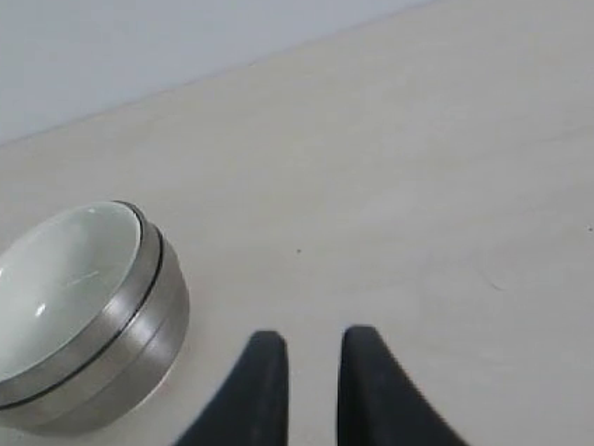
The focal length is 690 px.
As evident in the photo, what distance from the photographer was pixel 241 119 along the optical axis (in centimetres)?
63.5

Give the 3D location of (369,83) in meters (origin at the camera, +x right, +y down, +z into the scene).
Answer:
(0.060, -0.116, 0.570)

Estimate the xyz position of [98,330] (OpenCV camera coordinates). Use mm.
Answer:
(-103, 55, 365)

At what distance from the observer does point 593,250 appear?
1.111ft

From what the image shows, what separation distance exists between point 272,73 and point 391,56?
140 millimetres

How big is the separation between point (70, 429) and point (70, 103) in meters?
0.52

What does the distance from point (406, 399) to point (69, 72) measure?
0.77 meters

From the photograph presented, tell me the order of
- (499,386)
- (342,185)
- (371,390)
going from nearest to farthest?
(371,390), (499,386), (342,185)

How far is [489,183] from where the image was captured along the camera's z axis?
1.344ft

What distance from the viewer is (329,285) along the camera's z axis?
1.353 ft

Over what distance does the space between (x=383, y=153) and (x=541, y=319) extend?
0.19 meters

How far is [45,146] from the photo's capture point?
0.84m

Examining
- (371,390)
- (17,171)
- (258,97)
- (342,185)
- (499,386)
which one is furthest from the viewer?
(17,171)

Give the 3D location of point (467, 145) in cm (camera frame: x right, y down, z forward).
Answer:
(11.1, -5.1, 44.6)

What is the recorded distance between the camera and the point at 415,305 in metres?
0.37

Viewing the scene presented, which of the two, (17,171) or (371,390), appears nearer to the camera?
(371,390)

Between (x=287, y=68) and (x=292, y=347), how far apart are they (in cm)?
35.8

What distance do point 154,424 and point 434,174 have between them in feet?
0.74

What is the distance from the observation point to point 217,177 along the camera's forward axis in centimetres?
57.6

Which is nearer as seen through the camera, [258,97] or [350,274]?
[350,274]

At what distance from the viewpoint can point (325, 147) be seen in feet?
1.73

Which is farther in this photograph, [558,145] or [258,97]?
[258,97]

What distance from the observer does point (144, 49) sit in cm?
73.8
